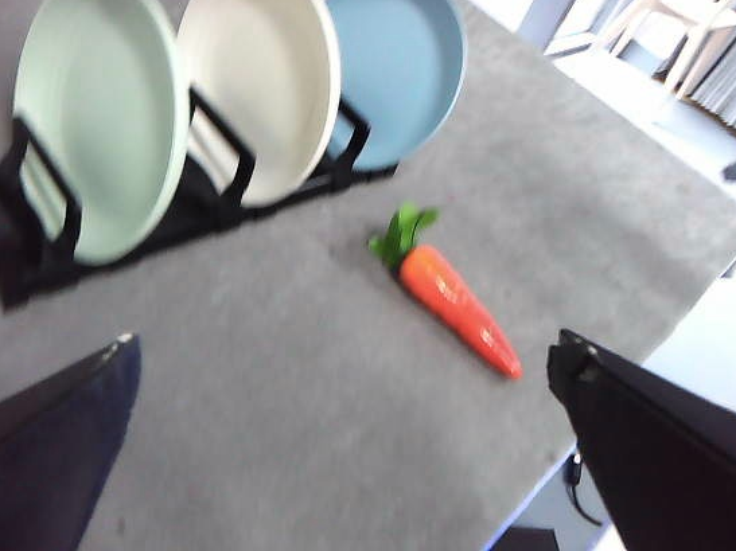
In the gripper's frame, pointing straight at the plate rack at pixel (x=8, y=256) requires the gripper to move down.
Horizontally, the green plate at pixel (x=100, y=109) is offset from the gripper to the left.
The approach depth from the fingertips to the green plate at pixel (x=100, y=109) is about 35 cm.
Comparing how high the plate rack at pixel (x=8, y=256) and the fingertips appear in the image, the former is higher.
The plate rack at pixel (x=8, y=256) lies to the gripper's left.
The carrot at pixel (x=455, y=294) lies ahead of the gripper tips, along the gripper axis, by 37 cm.
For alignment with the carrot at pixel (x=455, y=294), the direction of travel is right.
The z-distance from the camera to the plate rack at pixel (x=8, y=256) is 40 cm.
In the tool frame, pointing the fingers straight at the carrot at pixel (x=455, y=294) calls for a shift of 9 cm to the right and 17 cm down.
